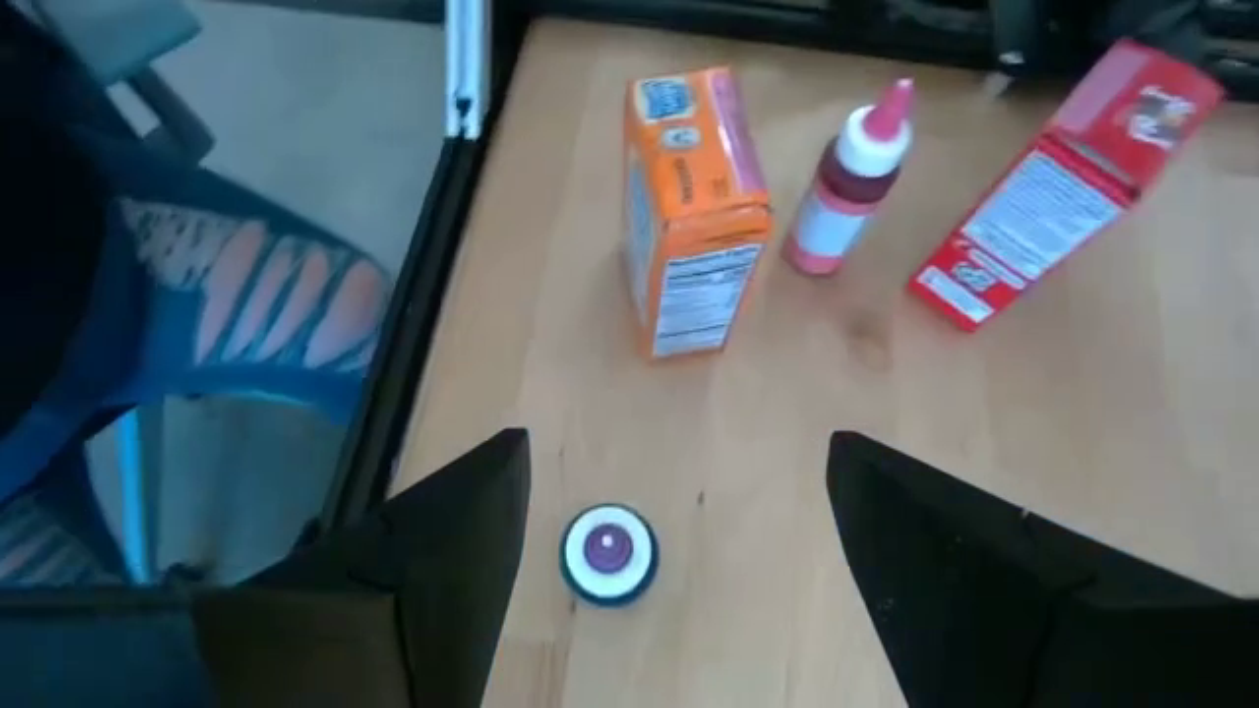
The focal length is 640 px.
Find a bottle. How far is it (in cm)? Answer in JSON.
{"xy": [858, 166], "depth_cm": 27.1}
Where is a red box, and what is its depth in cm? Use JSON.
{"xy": [1143, 99], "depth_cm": 23.6}
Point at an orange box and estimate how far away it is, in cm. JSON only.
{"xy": [697, 195], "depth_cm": 21.7}
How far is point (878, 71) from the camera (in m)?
0.41
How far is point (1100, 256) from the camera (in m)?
0.35
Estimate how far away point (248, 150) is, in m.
1.32
